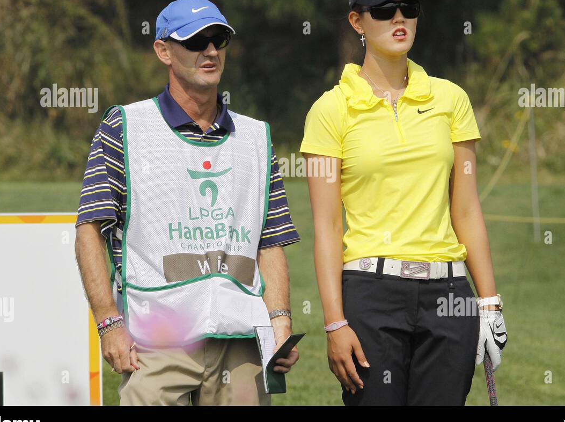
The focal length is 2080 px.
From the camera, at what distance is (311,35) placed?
97.7 feet

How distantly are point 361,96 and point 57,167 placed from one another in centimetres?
1954

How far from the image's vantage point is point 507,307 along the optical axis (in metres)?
15.5

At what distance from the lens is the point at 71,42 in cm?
2913

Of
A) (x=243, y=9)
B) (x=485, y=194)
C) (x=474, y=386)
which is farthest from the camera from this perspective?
(x=243, y=9)

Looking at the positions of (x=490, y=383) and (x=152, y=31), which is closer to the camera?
(x=490, y=383)

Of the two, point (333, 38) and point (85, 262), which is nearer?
point (85, 262)

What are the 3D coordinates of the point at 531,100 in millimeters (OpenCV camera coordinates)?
(2861, -1267, 23911)

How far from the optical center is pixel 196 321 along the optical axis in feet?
20.1

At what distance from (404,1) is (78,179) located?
1887cm

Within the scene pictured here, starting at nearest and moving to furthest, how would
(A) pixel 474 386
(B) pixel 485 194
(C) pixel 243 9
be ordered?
1. (A) pixel 474 386
2. (B) pixel 485 194
3. (C) pixel 243 9

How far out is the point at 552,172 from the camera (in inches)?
959

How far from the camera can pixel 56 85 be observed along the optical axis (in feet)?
89.4

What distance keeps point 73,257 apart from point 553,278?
8.73 m

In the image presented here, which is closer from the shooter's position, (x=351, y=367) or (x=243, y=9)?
(x=351, y=367)

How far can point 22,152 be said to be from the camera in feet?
85.8

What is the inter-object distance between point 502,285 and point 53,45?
13.0m

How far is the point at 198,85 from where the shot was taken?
21.0 feet

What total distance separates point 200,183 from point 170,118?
0.80 feet

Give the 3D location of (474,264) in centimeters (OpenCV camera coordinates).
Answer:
(60, 17, 653)

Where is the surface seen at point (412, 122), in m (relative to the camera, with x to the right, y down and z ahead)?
(0.40, -0.27, 6.40)

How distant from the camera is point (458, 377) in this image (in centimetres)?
625

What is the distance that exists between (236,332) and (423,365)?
0.57 meters
